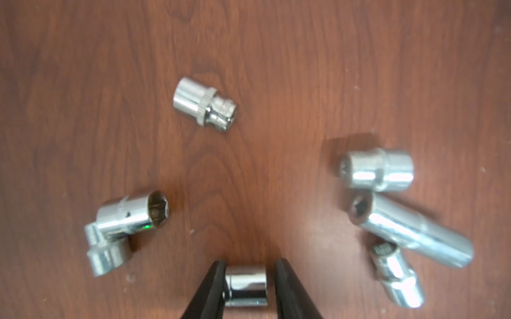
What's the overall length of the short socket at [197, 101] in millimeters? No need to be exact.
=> about 28 millimeters
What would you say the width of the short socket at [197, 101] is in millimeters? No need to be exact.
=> about 15 millimeters
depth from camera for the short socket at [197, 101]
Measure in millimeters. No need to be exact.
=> about 77 millimeters
